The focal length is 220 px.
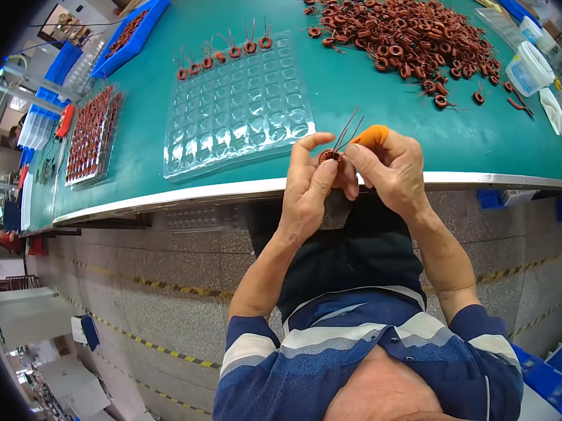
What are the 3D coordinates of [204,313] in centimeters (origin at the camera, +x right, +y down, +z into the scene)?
(-45.5, 59.6, 110.2)

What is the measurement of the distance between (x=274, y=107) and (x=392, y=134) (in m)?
0.222

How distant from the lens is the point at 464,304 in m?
0.222

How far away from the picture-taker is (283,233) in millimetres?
265

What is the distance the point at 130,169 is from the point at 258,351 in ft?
1.523

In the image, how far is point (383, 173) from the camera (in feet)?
0.622

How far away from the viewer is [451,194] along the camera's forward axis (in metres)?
0.884

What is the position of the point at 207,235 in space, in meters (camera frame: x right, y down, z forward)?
(-0.405, 0.137, 1.136)

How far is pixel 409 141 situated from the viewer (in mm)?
177

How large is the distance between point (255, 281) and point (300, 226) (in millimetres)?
129

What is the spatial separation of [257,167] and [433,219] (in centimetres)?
27.5

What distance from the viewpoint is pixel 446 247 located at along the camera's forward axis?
0.230 meters

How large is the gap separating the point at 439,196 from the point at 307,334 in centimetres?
103.1

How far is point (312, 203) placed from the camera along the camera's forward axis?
0.224m

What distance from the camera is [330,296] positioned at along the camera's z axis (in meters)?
0.385

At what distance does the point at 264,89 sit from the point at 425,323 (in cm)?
45.3

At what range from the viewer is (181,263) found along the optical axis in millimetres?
1151

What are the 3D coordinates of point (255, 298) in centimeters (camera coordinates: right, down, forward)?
(-4.2, 13.9, 32.3)
